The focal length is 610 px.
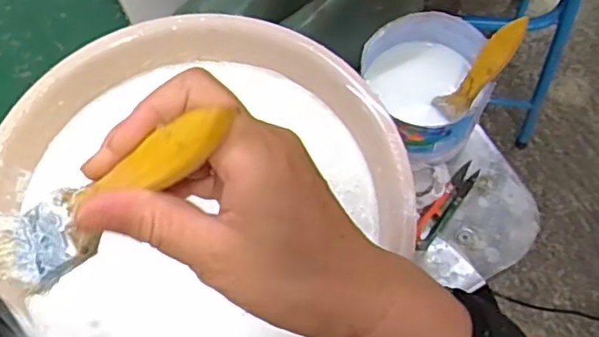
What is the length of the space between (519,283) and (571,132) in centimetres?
36.4

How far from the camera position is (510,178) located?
55.1cm

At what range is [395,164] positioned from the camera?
1.416ft

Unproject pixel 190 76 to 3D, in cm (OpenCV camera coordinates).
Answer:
(-4.3, -3.6, 23.4)

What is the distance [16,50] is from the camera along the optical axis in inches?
26.25

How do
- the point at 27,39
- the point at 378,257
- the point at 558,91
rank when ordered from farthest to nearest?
the point at 558,91 → the point at 27,39 → the point at 378,257

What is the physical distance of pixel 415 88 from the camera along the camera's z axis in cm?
52.5

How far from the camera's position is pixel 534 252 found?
125.9 cm

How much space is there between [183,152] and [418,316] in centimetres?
11.6

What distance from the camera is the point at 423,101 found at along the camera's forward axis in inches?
20.57

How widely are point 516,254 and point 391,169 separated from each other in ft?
0.534

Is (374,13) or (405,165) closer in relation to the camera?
(405,165)

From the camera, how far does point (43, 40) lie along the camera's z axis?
0.671 metres

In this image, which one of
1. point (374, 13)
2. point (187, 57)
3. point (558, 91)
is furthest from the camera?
point (558, 91)

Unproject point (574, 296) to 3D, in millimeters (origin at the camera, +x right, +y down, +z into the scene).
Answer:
(540, 250, 1228)

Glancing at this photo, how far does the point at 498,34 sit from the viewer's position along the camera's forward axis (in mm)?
451

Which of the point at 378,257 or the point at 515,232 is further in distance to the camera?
the point at 515,232

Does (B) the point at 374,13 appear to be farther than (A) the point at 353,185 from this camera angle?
Yes

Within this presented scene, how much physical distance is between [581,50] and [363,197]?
1178 millimetres

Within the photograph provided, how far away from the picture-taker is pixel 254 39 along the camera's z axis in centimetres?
48.0

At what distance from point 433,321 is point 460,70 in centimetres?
30.4

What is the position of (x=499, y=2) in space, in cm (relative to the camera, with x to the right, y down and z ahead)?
(48.9, -40.6, 150.8)

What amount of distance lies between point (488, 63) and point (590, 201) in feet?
3.167
